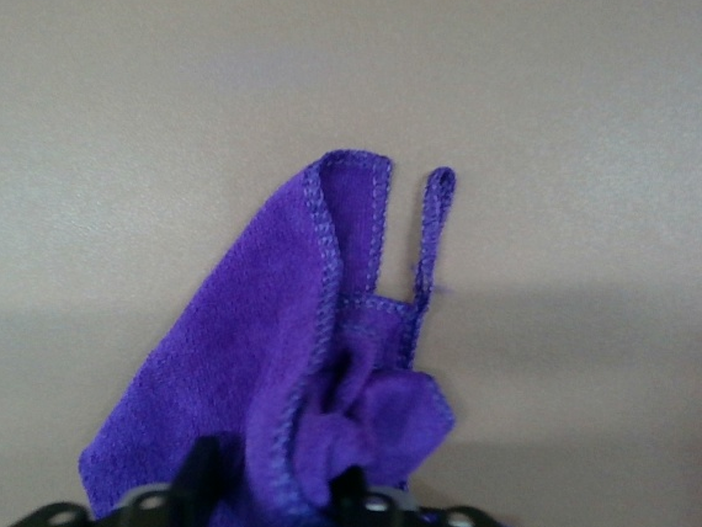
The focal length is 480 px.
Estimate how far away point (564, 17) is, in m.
0.160
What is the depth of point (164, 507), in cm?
11.4
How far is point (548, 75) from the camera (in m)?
0.162
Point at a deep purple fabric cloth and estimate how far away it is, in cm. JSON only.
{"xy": [287, 360], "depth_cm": 14.4}
